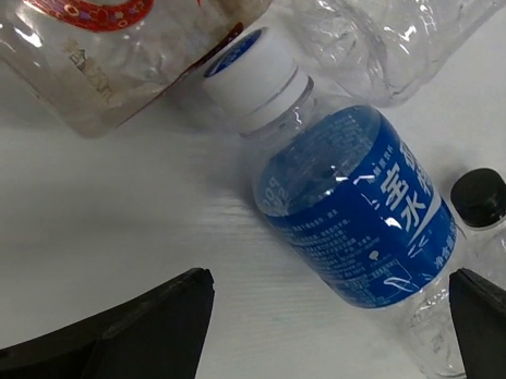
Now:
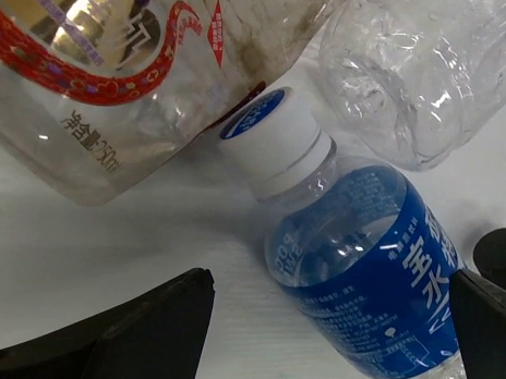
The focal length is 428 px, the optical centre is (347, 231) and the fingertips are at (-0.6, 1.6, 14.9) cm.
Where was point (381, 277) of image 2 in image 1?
[361, 200]
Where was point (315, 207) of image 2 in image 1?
[296, 143]
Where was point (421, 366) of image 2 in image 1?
[405, 291]
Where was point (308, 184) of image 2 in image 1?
[287, 117]
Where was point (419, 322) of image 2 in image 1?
[400, 246]
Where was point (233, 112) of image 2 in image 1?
[215, 53]
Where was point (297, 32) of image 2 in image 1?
out of view
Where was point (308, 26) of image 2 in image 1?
out of view
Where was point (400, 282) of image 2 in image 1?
[380, 205]
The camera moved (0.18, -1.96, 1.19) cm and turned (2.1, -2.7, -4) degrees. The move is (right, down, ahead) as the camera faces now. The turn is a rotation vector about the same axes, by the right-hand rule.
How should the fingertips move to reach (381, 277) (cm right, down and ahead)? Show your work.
Same point in image 1: (361, 200)
Lens distortion: small
Without the rotation = (361, 200) rotated by (-2.1, 2.7, 4) degrees = (383, 217)
Disparity in y = 217 - 277 = -60 px
Pixels from centre = 217 - 231 = -14 px
Depth = (focal length * move down - pixels from centre * move ahead) / disparity = (428 * (-1.96) - (-14) * 1.19) / (-60) = (-838.88 - (-16.66)) / (-60) = -822.22 / (-60) = 13.7 cm
Right of the camera = (x - centre x) * depth / focal length = (381 - 347) * 13.7 / 428 = 1.1 cm
Down from the camera = (y - centre y) * depth / focal length = (277 - 231) * 13.7 / 428 = 1.5 cm
Offset = (right, down, depth) - fingertips = (1.1, 1.5, 13.7) - (-0.6, 1.6, 14.9) = (1.7, -0.1, -1.2) cm
Between the fingers? maybe
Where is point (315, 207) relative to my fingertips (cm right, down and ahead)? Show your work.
Same point in image 1: (296, 143)
Lens distortion: small
Without the rotation = (296, 143) rotated by (-2.1, 2.7, 4) degrees = (322, 157)
Disparity in y = 157 - 207 = -50 px
Pixels from centre = 157 - 231 = -74 px
Depth = (focal length * move down - pixels from centre * move ahead) / disparity = (428 * (-1.96) - (-74) * 1.19) / (-50) = (-838.88 - (-88.06)) / (-50) = -750.82 / (-50) = 15.0 cm
Right of the camera = (x - centre x) * depth / focal length = (315 - 347) * 15.0 / 428 = -1.1 cm
Down from the camera = (y - centre y) * depth / focal length = (207 - 231) * 15.0 / 428 = -0.8 cm
Offset = (right, down, depth) - fingertips = (-1.1, -0.8, 15.0) - (-0.6, 1.6, 14.9) = (-0.5, -2.4, 0.1) cm
Between the fingers? no
